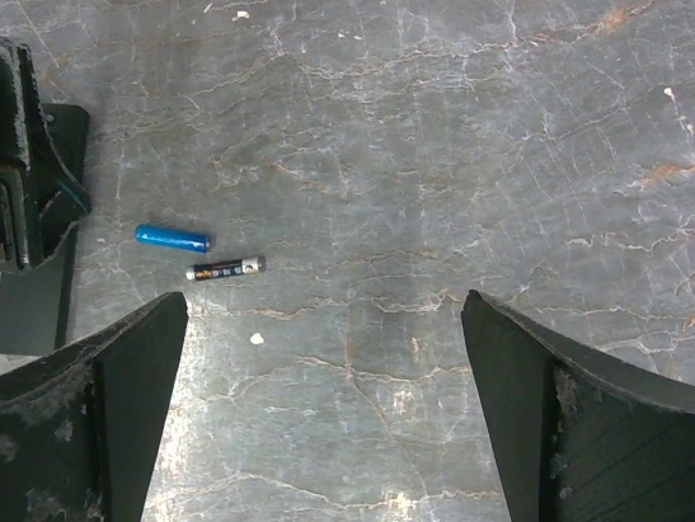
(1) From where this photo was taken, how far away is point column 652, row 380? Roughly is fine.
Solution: 3 inches
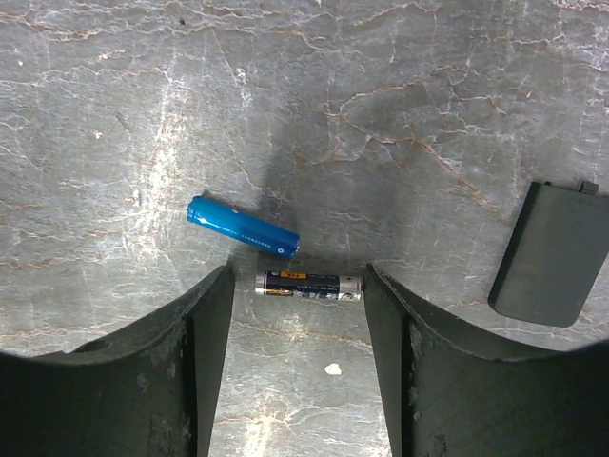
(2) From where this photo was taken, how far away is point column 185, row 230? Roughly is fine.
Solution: 6 inches
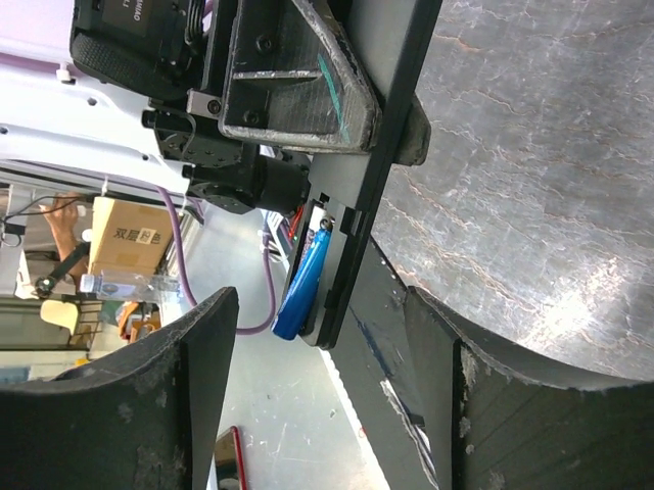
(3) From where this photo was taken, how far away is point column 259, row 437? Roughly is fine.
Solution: 20 inches
